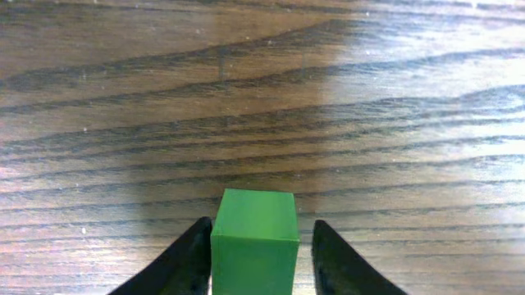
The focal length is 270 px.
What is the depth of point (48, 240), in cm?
11.3
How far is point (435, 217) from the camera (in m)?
0.104
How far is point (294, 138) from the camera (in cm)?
9.3
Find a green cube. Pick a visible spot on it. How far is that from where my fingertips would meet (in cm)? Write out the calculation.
Where the fingertips would meet: at (262, 232), depth ≈ 9.9 cm
Green cube: at (256, 233), depth ≈ 7.9 cm
Ahead = object depth - fingertip depth = 7.9 - 9.9 = -2.0 cm
Right of the fingertips ≈ -0.2 cm
Down from the fingertips ≈ -0.6 cm
Distance = sqrt(ahead^2 + right^2 + down^2) = sqrt((-2.0)^2 + (-0.2)^2 + (-0.6)^2) = 2.1 cm
